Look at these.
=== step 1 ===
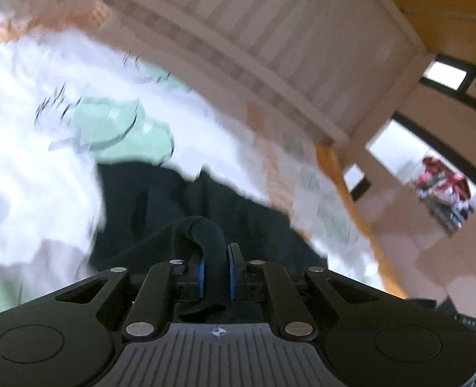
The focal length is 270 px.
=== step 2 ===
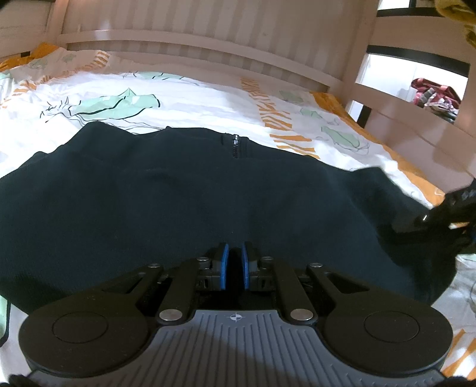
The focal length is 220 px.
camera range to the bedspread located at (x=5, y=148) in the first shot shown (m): 0.23
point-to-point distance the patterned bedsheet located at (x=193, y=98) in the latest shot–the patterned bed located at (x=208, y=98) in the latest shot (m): 0.05
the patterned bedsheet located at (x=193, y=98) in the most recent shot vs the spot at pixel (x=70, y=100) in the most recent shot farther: patterned bedsheet located at (x=193, y=98) in the most recent shot
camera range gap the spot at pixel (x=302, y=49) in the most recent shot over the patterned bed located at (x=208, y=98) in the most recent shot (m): 0.44
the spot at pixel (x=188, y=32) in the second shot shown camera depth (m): 0.93
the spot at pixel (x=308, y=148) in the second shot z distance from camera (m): 0.45
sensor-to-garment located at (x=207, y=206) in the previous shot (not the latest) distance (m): 0.39
